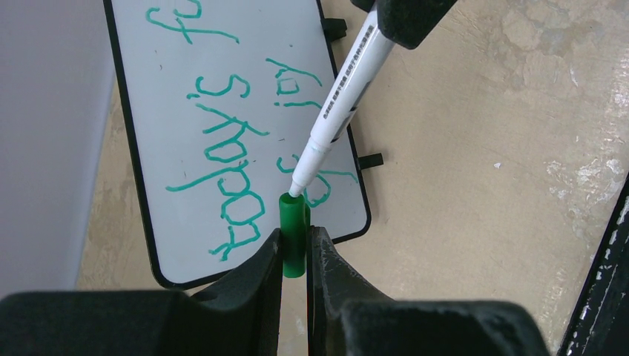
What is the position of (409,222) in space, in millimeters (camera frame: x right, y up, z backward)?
(98, -45, -344)

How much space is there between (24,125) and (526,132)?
0.67 m

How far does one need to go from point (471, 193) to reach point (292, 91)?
207 mm

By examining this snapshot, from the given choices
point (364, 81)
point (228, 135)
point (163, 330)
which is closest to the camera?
point (163, 330)

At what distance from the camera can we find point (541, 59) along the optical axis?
294 mm

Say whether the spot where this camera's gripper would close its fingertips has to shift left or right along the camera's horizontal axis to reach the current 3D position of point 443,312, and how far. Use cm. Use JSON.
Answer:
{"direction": "right", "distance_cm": 2.1}

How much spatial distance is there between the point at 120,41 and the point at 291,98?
147 mm

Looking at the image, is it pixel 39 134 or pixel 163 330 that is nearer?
pixel 163 330

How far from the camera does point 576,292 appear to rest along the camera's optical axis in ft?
0.93

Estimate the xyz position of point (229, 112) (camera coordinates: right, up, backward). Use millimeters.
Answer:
(-79, 61, -281)

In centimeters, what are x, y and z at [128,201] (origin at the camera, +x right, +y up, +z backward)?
(-32.1, -3.4, -53.3)

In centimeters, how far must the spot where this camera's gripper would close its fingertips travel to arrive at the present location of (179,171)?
14.9

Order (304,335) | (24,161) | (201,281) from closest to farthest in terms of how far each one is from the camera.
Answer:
(201,281) < (304,335) < (24,161)

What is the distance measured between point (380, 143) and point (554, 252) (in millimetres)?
195

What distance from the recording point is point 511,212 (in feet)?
1.00

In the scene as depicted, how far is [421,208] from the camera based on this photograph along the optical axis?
339mm

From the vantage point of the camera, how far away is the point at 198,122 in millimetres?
266

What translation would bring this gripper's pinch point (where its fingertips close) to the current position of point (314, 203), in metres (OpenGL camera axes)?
(0.003, 0.003, -0.159)

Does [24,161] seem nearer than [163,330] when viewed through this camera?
No

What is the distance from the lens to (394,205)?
13.81 inches

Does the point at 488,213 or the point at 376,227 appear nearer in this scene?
the point at 488,213

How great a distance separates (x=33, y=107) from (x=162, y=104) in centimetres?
39.2

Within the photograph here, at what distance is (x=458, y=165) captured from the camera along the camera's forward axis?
32.4cm

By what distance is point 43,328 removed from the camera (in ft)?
0.10

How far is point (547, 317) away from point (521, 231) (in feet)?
0.27

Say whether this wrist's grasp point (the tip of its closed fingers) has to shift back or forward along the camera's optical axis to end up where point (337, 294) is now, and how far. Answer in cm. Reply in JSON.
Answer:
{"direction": "back", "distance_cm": 7.0}

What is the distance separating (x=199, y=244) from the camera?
0.818ft
